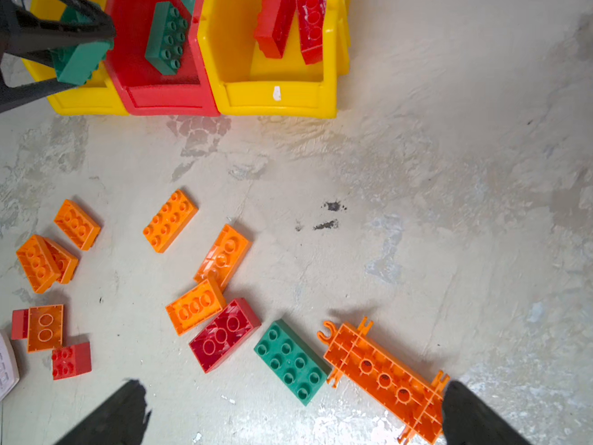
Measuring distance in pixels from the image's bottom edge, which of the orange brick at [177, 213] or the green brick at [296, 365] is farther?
the orange brick
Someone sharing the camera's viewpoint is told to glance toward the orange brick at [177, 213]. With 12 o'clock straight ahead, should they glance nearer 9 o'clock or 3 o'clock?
9 o'clock
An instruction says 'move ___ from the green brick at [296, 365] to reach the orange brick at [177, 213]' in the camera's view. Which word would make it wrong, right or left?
right
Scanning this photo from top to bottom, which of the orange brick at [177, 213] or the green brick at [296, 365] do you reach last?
the green brick
